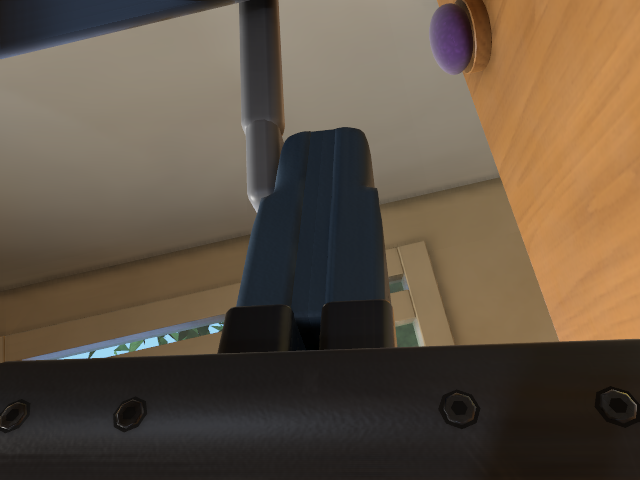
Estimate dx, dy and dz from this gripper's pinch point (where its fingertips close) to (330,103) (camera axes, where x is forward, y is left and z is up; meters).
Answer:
(0.674, -0.013, 0.207)

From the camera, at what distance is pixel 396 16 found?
0.650 metres

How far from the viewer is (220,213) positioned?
112.1 centimetres

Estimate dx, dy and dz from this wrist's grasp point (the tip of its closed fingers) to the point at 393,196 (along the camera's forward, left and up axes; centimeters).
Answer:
(111.2, -18.0, 9.5)

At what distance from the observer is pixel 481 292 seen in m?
1.186

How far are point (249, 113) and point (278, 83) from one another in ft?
0.036

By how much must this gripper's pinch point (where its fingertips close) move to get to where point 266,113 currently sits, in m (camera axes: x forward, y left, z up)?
(-0.015, 0.016, 0.016)

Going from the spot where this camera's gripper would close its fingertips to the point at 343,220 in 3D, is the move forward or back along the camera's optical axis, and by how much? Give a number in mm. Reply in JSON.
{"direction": "back", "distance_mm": 37}

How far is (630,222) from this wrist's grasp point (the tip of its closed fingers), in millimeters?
270

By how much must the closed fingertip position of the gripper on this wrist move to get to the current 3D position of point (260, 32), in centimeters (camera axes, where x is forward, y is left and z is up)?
(-0.8, 1.9, 3.8)

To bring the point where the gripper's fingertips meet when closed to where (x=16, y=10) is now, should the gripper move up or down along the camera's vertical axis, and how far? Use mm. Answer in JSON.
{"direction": "up", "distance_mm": 35}

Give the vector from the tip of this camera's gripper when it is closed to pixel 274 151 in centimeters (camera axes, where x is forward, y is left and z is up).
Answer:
(-1.7, 1.4, 0.7)

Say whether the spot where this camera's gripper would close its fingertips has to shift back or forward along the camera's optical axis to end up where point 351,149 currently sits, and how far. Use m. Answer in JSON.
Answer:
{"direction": "back", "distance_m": 0.022}

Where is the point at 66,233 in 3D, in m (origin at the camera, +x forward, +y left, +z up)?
(1.053, 0.536, 0.014)

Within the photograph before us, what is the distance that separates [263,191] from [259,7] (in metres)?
0.050

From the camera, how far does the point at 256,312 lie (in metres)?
0.082

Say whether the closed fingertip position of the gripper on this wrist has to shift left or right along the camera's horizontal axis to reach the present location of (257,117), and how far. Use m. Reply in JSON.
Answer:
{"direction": "left", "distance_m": 0.019}

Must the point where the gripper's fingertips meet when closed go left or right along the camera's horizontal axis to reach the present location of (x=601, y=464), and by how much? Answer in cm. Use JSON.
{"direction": "right", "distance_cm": 2.6}

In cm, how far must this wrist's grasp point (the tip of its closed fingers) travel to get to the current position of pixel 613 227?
28.5
